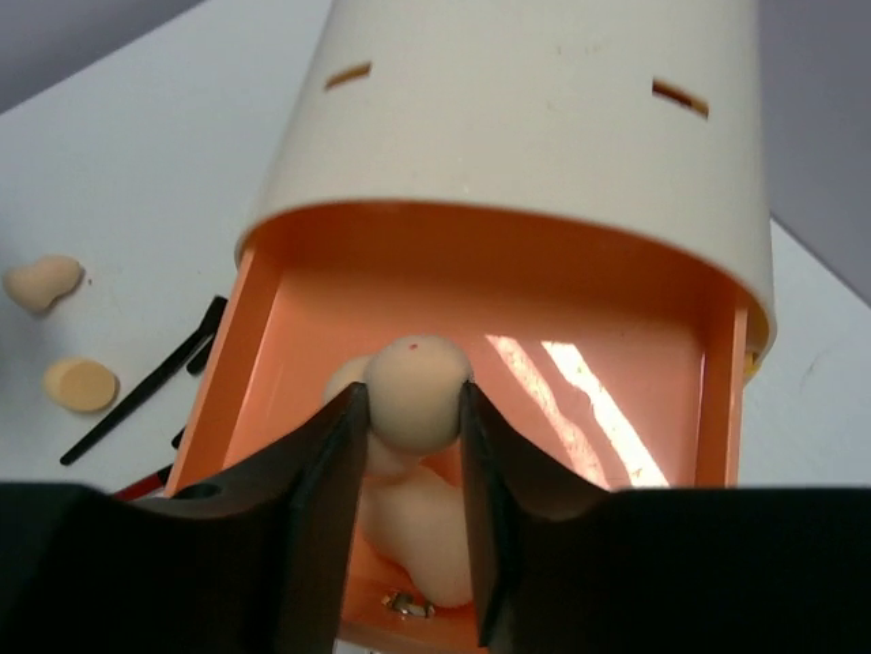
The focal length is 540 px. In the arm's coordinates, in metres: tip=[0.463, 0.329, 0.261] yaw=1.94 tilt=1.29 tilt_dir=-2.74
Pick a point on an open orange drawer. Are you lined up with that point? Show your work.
Open orange drawer: pixel (599, 341)
Spot straight below the gripper: (413, 394)
Error right in the image: about 0.066 m
Error up in the image: about 0.037 m
Image right, in the arm's axes = (cos(yaw), sin(yaw)) = (cos(1.94), sin(1.94)) = (-0.361, 0.933)
Image up, in the arm's axes = (-sin(yaw), cos(yaw)) = (-0.933, -0.361)
Move = error right * image right + error up * image up = 0.066 * (-0.361, 0.933) + 0.037 * (-0.933, -0.361) = (-0.058, 0.048) m
New position = tip + move = (0.463, 0.329) + (-0.058, 0.048) = (0.405, 0.377) m
Length of the move = sqrt((-0.058)^2 + 0.048^2) = 0.075 m
Lined up (within 0.02 m)? 0.075 >= 0.02, so no
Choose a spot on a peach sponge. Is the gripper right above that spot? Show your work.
Peach sponge: pixel (415, 393)
Spot straight below the gripper: (413, 394)
Error right in the image: about 0.002 m
Error up in the image: about -0.002 m
Image right, in the arm's axes = (cos(yaw), sin(yaw)) = (cos(1.94), sin(1.94)) = (-0.361, 0.933)
Image up, in the arm's axes = (-sin(yaw), cos(yaw)) = (-0.933, -0.361)
Move = error right * image right + error up * image up = 0.002 * (-0.361, 0.933) + (-0.002) * (-0.933, -0.361) = (0.001, 0.003) m
New position = tip + move = (0.463, 0.329) + (0.001, 0.003) = (0.464, 0.332) m
Length of the move = sqrt(0.001^2 + 0.003^2) = 0.003 m
Lined up (within 0.02 m)? 0.003 < 0.02, so yes
